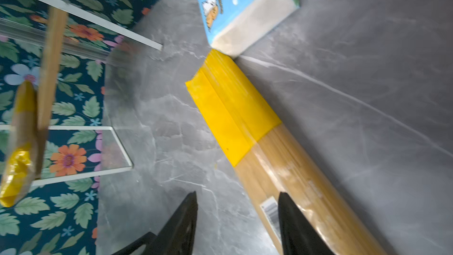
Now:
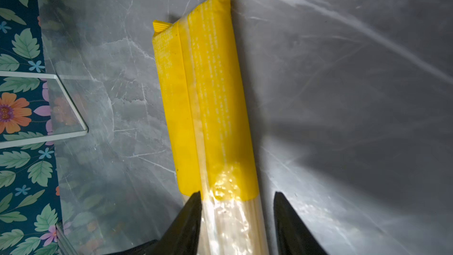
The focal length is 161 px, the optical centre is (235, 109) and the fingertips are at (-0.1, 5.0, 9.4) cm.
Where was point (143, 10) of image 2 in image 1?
[181, 76]
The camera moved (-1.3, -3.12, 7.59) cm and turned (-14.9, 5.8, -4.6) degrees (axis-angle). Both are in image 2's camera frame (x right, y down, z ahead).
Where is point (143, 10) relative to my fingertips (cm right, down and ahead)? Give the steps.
Match in image 1: (181, 76)
Lens distortion: small
With the camera's turn undone = (181, 76) rotated by (14.9, -5.8, 4.6) degrees = (161, 20)
Parallax in x = 161 − 143 = 18 px
Pixels from centre = 161 − 235 = -74 px
Depth = (focal length × move right − pixels from centre × move ahead) / parallax = (161 × (-1.3) − (-74) × 7.59) / 18 = (-209.3 − (-561.66)) / 18 = 352.36 / 18 = 19.6 cm
Right of the camera ≈ -11.5 cm
Down from the camera ≈ -11.3 cm
From the fingertips = (right, down, depth) − fingertips = (-11.5, -11.3, 19.6) − (-0.1, 5.0, 9.4) = (-11.4, -16.3, 10.2) cm
Between the fingers? no
